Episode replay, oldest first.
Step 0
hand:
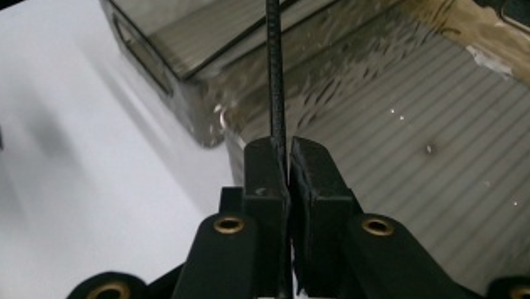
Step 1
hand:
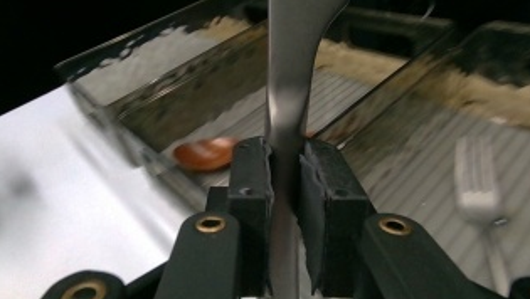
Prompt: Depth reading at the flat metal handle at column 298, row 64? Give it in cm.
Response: 9.3

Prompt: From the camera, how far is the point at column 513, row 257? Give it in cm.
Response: 23.1

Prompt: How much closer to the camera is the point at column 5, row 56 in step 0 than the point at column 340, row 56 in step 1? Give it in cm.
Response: 8.0

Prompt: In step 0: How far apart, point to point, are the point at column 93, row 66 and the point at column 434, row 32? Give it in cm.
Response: 31.9

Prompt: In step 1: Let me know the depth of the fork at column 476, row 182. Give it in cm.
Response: 27.7

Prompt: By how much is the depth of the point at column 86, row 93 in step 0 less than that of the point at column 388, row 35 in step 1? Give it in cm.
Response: 5.4

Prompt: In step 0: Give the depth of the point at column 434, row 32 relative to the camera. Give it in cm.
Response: 34.2

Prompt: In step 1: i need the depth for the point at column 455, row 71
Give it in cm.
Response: 32.0

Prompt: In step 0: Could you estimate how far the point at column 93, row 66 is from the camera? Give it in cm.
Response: 33.3

